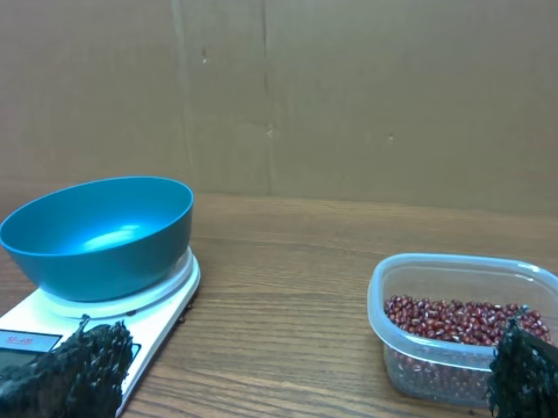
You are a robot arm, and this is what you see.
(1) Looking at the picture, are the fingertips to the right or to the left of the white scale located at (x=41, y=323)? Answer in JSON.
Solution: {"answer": "right"}
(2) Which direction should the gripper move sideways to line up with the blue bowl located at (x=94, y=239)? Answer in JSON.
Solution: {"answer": "left"}
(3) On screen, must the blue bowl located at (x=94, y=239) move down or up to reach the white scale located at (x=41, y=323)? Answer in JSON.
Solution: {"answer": "down"}
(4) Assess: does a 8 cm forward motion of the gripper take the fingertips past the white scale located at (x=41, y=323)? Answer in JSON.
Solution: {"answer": false}
